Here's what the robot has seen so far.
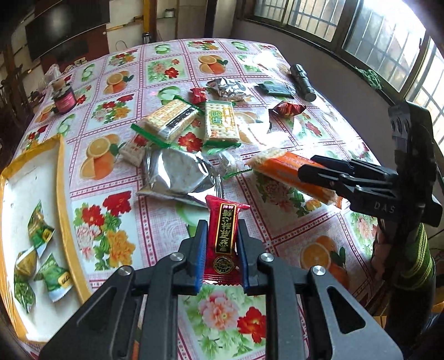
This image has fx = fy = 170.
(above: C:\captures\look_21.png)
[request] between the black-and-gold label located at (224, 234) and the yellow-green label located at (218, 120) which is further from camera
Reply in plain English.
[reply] The yellow-green label is more distant.
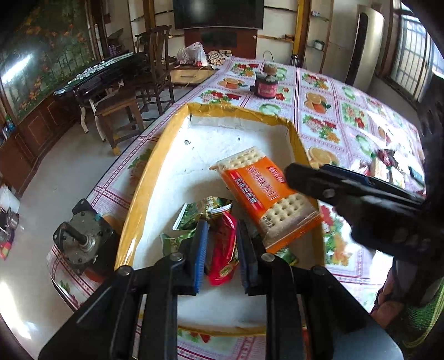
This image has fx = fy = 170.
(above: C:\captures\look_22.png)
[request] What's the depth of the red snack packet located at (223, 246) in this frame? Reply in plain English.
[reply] Depth: 156mm.
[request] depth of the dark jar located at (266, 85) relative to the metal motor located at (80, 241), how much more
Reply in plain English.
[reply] I'd say 253mm.
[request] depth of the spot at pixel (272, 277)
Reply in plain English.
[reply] Somewhere near 64mm.
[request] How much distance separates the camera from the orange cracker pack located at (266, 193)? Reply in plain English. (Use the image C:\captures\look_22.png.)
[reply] It's about 161mm away.
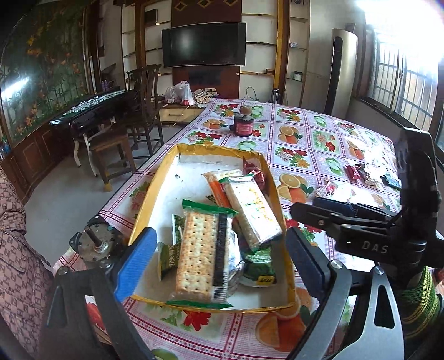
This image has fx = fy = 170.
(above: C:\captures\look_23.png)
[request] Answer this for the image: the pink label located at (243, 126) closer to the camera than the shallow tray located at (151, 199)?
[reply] Nope
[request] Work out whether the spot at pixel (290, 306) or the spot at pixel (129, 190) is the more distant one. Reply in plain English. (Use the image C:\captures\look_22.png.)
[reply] The spot at pixel (129, 190), by depth.
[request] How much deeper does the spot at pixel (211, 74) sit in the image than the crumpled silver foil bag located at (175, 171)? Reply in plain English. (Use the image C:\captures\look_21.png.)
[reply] 169mm, approximately.
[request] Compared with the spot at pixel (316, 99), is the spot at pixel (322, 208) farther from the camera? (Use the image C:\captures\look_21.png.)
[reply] Nope
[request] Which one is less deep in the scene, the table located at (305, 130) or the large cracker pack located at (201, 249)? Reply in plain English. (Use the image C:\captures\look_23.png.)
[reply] the large cracker pack
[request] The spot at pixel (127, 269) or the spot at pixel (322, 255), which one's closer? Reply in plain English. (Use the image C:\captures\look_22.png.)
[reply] It's the spot at pixel (127, 269).
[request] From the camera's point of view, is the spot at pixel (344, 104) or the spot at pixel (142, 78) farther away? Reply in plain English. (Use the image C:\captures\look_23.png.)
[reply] It's the spot at pixel (344, 104).
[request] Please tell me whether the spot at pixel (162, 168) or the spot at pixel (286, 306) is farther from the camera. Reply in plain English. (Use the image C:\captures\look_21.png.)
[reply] The spot at pixel (162, 168) lies farther out.
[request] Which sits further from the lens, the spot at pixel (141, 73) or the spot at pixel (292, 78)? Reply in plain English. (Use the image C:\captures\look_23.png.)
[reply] That's the spot at pixel (292, 78).
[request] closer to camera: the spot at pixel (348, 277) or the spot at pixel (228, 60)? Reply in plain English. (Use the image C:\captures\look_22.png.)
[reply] That would be the spot at pixel (348, 277).
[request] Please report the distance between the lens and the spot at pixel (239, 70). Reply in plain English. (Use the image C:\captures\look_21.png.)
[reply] The depth is 369mm.
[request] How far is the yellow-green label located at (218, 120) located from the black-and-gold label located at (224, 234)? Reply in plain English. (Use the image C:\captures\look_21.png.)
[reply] approx 183mm
